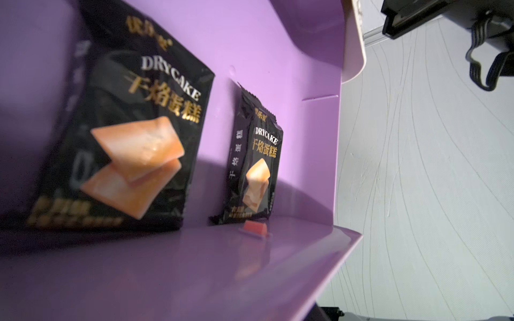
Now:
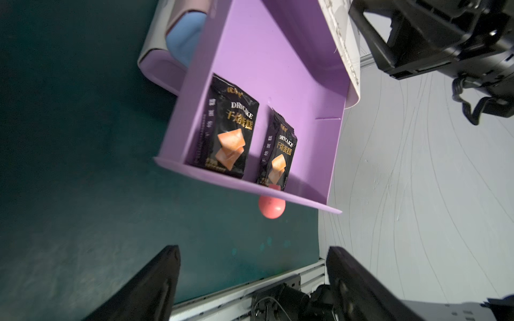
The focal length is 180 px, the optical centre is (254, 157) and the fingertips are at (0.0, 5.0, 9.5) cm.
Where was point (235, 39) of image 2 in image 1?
out of view
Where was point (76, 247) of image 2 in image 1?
out of view
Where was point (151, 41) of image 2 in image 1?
out of view
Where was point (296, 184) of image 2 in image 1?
[287, 195]
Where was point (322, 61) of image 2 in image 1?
[303, 20]
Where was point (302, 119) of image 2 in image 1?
[285, 101]
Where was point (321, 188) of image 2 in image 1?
[323, 197]
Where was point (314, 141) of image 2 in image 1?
[304, 131]
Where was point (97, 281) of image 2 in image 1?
out of view
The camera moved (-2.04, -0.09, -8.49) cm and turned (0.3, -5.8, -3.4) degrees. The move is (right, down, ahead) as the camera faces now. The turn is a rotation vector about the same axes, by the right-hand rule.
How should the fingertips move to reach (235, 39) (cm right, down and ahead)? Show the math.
Match in image 1: out of view, so can't triangulate
Estimated depth ≈ 16.1 cm
Right of the camera ≈ -1.7 cm
Down from the camera ≈ -9.9 cm
Offset = (right, down, depth) - fingertips = (-1.7, -9.9, 16.1) - (0.0, 5.0, 9.5) = (-1.7, -14.9, 6.6) cm
Would closing now pinch that exact spot? no
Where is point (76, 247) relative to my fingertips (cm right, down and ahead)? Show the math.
Match in image 1: out of view, so can't triangulate
Estimated depth ≈ 17.7 cm
Right of the camera ≈ -17.5 cm
Down from the camera ≈ 8.4 cm
Offset = (right, down, depth) - fingertips = (-17.5, 8.4, 17.7) - (0.0, 5.0, 9.5) = (-17.5, 3.4, 8.2) cm
Would closing now pinch that exact spot? no
